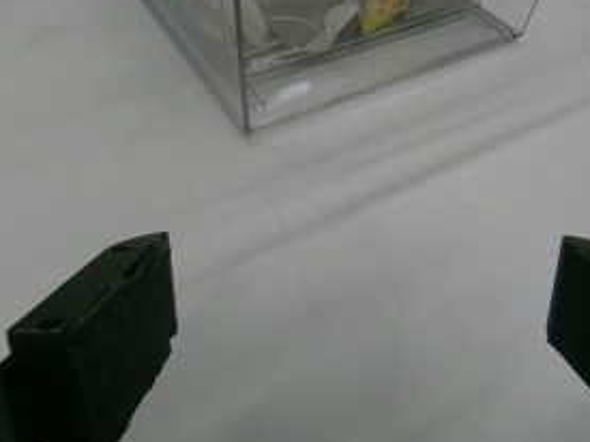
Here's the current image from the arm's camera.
From the camera, how far is the spot at pixel (273, 243)? No need to be exact. Answer: around 16 cm
If I'm looking through this camera, how far away is the spot at pixel (71, 325)? No need to be exact. Answer: around 6 cm
How much distance lies between the spot at pixel (71, 325) and the spot at pixel (507, 350), point to point? No need to be exact. Answer: around 12 cm
